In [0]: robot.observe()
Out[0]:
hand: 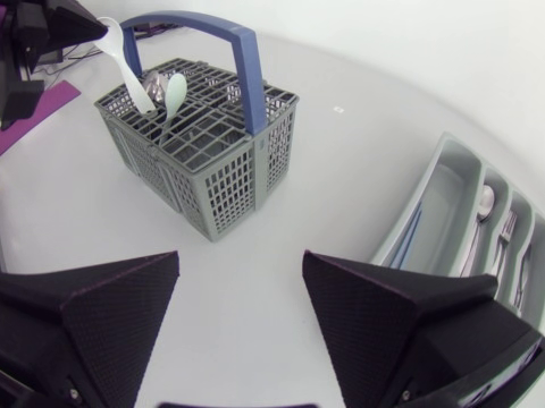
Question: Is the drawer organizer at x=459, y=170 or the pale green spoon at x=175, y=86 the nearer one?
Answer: The pale green spoon.

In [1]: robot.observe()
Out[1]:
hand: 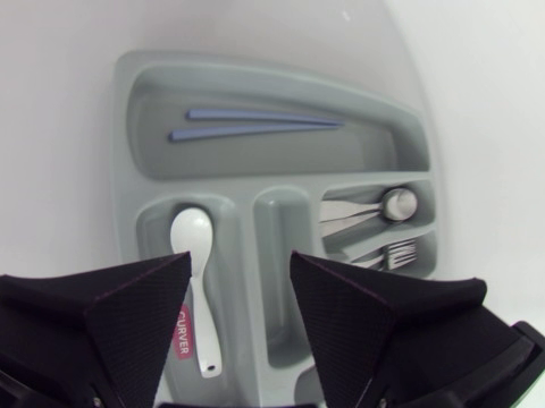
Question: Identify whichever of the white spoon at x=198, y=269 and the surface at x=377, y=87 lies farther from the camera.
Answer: The surface at x=377, y=87.

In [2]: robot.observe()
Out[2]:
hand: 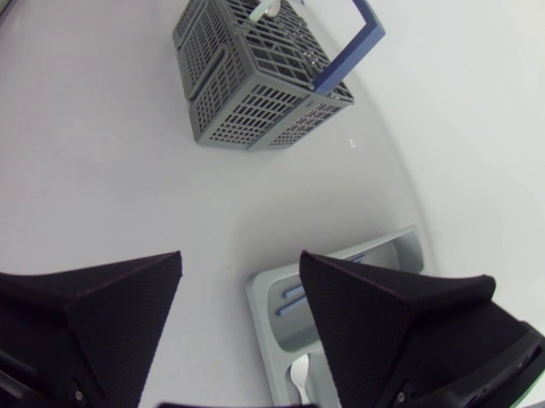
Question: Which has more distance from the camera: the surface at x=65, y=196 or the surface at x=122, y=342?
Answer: The surface at x=65, y=196.

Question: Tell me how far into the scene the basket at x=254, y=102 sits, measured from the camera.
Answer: 21.5 centimetres.

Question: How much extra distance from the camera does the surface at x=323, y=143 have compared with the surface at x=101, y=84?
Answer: 21.3 centimetres.

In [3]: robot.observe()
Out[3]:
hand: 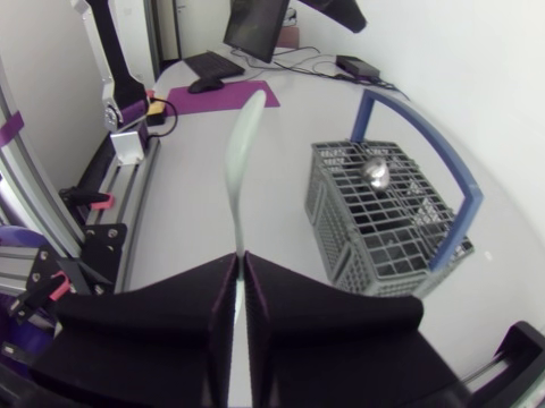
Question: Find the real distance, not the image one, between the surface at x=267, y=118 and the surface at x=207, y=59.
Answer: 66.7 centimetres.

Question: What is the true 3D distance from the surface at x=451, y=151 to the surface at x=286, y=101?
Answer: 63.9 centimetres.

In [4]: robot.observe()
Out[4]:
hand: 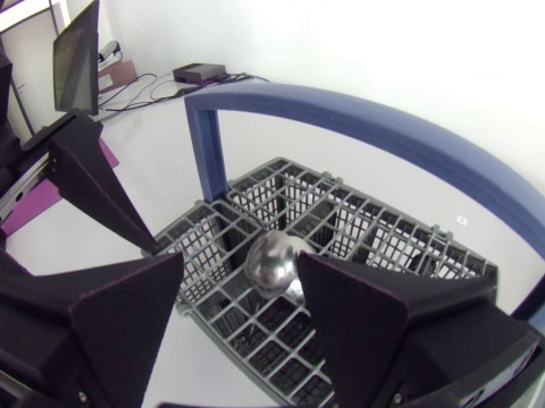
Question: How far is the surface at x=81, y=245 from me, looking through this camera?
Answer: 31.8 centimetres.

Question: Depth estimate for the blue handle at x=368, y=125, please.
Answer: 6.9 centimetres.

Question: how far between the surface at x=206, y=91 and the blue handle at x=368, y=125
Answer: 9.1 centimetres.

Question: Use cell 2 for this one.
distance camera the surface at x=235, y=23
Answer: 18.9 centimetres.

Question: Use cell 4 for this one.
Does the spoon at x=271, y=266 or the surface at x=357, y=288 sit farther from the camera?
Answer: The spoon at x=271, y=266.

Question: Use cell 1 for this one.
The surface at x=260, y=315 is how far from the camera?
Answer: 14.4 centimetres.

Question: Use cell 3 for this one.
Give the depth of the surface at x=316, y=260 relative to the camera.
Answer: 36.1 centimetres.

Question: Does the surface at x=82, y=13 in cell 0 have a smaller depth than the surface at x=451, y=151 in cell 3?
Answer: Yep.

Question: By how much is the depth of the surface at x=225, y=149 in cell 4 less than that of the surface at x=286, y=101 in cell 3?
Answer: 26.2 centimetres.

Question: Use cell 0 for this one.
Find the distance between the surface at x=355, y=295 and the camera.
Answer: 7.0 centimetres.

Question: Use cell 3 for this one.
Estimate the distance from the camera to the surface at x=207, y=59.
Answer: 105.4 centimetres.

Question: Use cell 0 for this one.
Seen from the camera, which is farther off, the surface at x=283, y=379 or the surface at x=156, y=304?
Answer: The surface at x=283, y=379.

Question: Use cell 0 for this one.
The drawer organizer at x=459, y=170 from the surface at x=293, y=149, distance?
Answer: 28.8 centimetres.

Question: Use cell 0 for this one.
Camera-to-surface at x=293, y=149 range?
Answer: 38.2 centimetres.

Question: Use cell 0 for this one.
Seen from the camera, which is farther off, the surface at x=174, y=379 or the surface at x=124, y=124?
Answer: The surface at x=124, y=124.

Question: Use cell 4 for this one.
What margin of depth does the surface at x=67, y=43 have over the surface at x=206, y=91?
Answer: 48.3 centimetres.

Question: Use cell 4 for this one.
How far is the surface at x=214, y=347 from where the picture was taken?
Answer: 21.9 centimetres.

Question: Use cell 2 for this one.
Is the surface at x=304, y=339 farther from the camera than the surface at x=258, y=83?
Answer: Yep.

